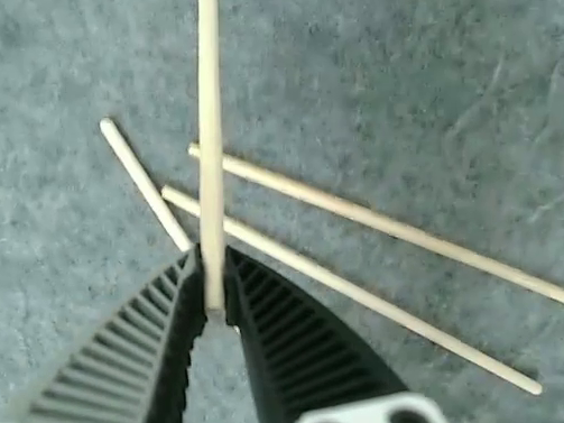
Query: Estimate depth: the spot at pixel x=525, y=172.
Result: 23.1 centimeters.
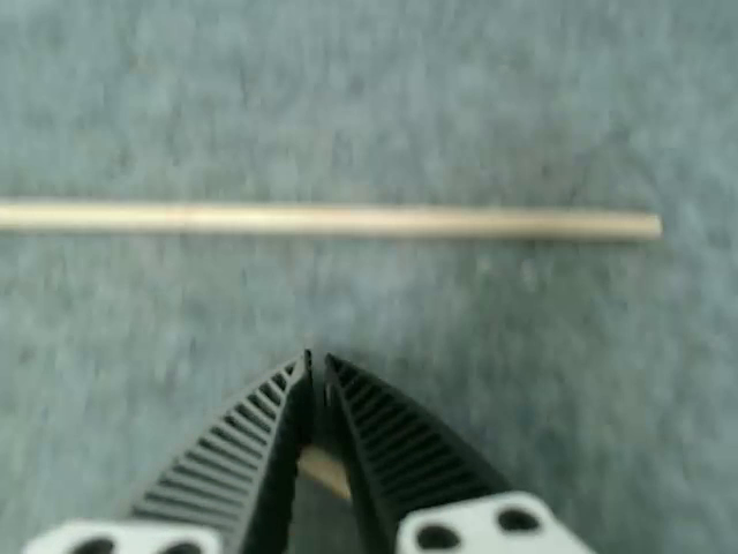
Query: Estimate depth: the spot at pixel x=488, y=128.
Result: 14.2 centimeters.
